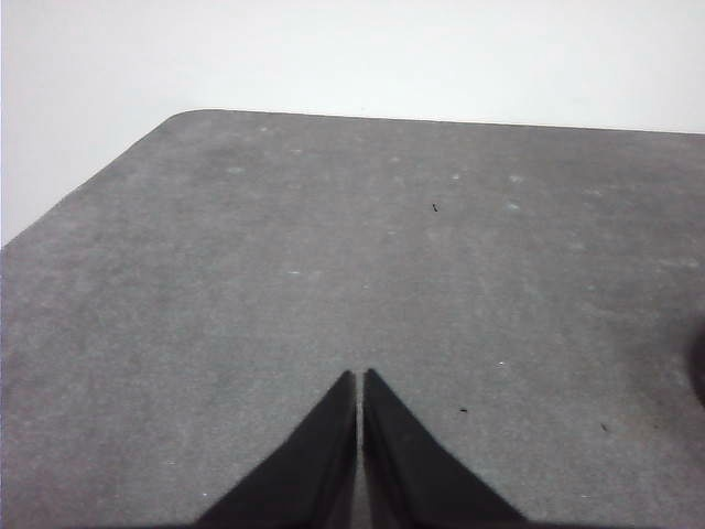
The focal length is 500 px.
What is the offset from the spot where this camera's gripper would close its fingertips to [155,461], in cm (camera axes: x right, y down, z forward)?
(-9.7, 6.3, 11.4)

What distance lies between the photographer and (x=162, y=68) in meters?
0.667

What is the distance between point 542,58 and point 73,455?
0.646 meters

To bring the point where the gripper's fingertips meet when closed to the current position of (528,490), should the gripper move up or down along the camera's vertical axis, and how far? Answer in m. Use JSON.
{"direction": "down", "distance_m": 0.074}

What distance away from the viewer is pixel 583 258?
0.405 metres

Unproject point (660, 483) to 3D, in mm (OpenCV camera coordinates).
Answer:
(141, 103, 237)

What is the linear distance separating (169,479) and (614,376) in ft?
0.810

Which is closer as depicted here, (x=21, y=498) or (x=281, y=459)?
(x=281, y=459)

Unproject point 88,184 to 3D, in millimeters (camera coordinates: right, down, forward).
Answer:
(-262, -78, 485)

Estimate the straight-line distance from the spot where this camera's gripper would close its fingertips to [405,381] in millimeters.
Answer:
168

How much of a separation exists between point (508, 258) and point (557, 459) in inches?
7.31

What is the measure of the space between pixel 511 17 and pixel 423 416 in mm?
539

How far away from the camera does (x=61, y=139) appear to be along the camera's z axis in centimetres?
71.9

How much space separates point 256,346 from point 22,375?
12.7 centimetres

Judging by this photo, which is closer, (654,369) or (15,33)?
(654,369)

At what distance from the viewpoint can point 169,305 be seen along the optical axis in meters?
0.335

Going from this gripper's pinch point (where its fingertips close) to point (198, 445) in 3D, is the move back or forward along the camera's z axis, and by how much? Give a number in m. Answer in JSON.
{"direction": "forward", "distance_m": 0.122}

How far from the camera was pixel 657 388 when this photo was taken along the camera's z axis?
11.34 inches

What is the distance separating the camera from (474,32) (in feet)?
2.052

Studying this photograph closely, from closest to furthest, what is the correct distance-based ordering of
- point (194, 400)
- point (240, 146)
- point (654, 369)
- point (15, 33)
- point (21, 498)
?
point (21, 498) → point (194, 400) → point (654, 369) → point (240, 146) → point (15, 33)

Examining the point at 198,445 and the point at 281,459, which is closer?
the point at 281,459

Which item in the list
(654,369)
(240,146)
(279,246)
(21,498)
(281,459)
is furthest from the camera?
(240,146)

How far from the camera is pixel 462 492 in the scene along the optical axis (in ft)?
0.237

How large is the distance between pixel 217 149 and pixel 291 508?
55.9 cm

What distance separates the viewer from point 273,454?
0.274 ft

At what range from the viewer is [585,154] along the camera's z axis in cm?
60.2

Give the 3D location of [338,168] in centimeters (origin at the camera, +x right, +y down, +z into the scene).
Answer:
(-2.4, -10.6, 54.4)
